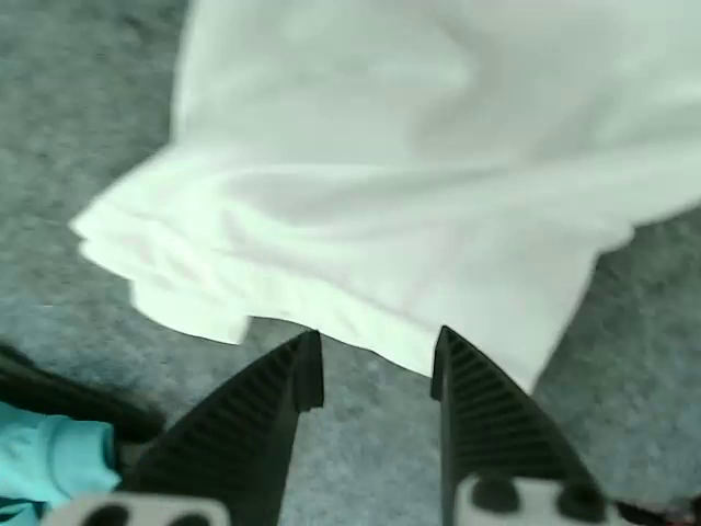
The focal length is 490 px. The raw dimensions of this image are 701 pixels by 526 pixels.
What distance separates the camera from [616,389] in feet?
0.751

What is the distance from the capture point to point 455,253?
20.4 centimetres

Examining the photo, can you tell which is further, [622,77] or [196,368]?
[196,368]

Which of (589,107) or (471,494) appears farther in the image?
(589,107)

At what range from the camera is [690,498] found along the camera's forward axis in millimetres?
254

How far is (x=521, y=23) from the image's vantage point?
17.3cm

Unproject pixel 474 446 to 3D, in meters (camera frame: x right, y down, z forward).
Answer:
(0.023, 0.033, 0.090)

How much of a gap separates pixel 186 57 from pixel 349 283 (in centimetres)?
10.6

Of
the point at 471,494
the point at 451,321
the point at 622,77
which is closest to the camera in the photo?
the point at 471,494

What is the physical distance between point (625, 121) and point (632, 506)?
19.8cm

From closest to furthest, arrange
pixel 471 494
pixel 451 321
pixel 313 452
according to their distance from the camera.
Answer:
pixel 471 494 < pixel 451 321 < pixel 313 452

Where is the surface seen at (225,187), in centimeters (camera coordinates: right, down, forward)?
(-4.8, -3.0, 19.3)

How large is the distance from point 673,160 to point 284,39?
5.98 inches

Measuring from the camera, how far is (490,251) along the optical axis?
0.204 meters

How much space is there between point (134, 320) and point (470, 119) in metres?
0.162

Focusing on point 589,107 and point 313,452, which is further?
point 313,452

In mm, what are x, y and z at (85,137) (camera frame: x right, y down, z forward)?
(-100, -48, 188)

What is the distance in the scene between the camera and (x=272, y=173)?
0.190 m

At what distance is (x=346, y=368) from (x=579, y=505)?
158 millimetres

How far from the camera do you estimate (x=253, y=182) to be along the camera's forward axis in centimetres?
19.1

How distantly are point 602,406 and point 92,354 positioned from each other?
235mm

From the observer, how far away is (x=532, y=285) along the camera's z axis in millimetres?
209

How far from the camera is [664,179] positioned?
0.190m
